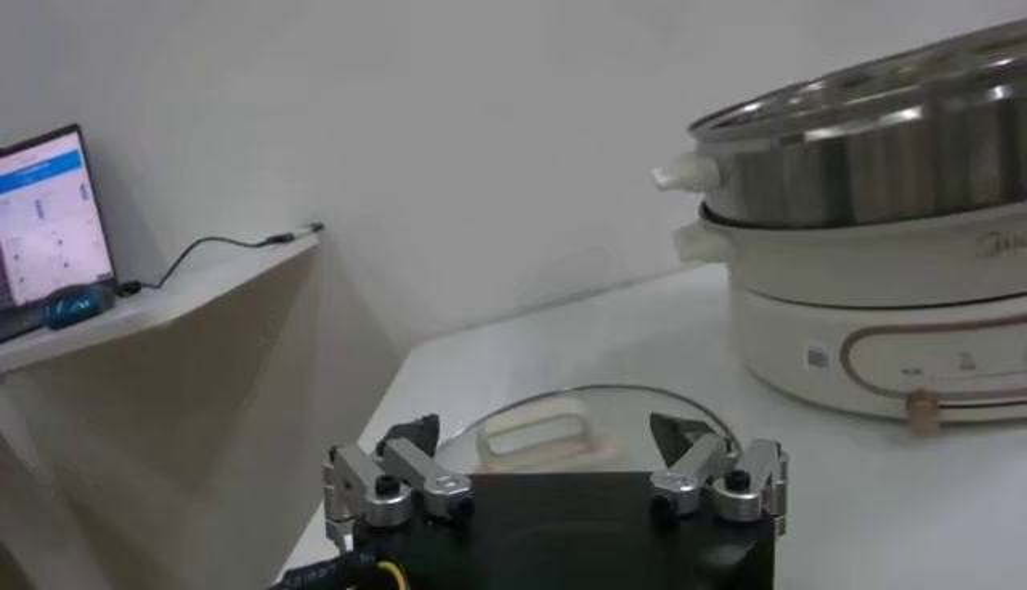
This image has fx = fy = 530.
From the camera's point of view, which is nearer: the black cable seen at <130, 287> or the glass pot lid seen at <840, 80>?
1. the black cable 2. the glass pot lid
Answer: 2.
